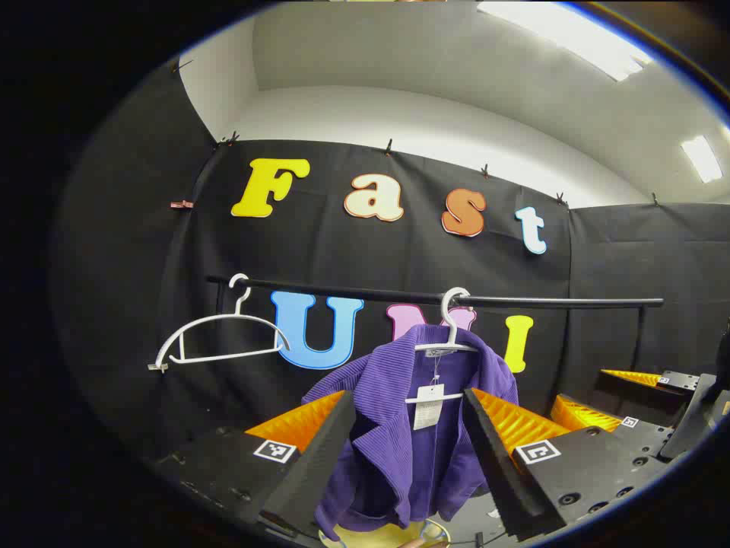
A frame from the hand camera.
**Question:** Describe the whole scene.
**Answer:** A wide-angle fisheye view shows a clothes rail in front of a black curtain decorated with colourful cut-out letters. A garment with a tag hangs on one white hanger, while another white hanger is empty. Black and orange gripper fingers with square printed markers reach in from the bottom, and bright ceiling lights are at the upper right.

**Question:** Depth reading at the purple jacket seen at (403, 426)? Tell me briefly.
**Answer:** Looking through the camera, the purple jacket seen at (403, 426) is about 25.2 cm away.

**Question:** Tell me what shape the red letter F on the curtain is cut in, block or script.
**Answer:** The letter F on the curtain is yellow, not red, and it is cut in a chunky block style.

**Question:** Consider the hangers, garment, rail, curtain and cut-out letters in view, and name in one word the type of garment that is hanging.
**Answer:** Jacket

